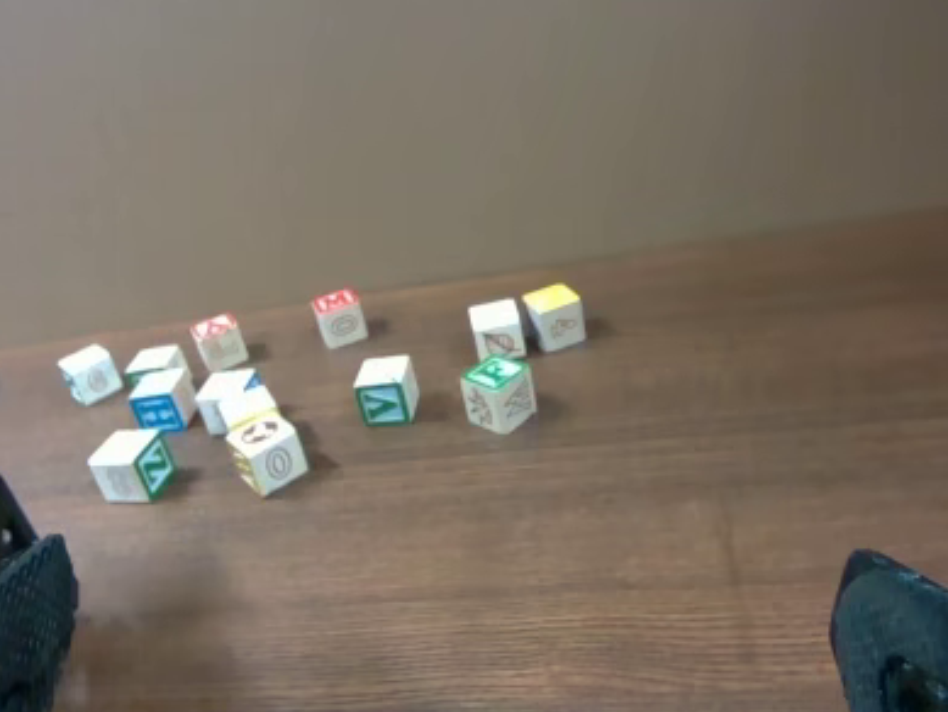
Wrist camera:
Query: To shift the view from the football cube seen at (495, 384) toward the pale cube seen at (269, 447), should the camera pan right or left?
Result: Left
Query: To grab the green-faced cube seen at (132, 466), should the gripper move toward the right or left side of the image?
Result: Left
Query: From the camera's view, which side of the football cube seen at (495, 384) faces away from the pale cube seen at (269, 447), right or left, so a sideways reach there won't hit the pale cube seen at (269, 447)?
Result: Right
